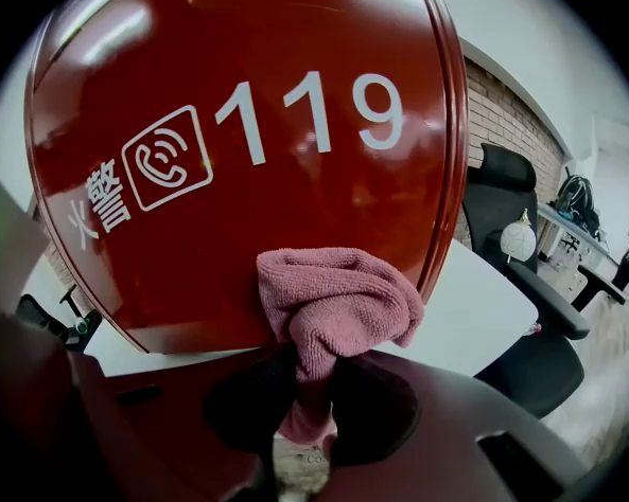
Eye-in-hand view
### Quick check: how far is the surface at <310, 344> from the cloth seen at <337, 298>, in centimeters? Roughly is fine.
~3 centimeters.

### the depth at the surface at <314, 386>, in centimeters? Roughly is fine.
~8 centimeters.

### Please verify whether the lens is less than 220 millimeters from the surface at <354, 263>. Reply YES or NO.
YES.

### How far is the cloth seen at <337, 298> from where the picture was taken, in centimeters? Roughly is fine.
~8 centimeters.

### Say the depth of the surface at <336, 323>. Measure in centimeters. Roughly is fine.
~8 centimeters.

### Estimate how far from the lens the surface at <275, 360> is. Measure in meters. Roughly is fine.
~0.07 meters.

